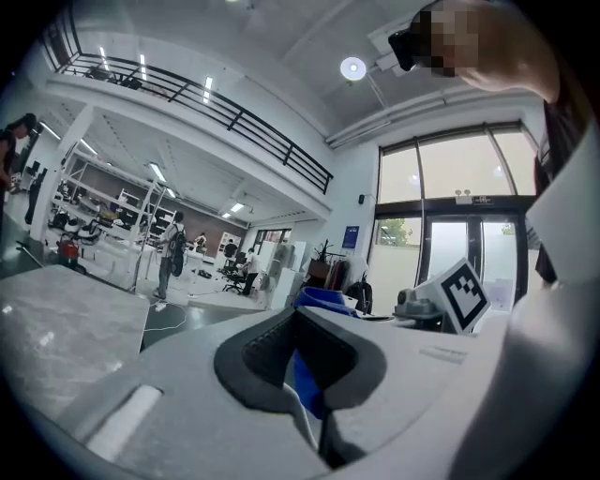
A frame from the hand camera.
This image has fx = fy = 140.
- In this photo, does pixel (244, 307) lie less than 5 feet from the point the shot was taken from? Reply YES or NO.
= NO
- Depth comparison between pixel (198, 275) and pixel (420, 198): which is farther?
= pixel (198, 275)
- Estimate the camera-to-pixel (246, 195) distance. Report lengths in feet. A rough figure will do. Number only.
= 13
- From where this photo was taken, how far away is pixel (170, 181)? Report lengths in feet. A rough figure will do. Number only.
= 13
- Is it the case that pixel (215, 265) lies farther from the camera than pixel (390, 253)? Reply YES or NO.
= YES
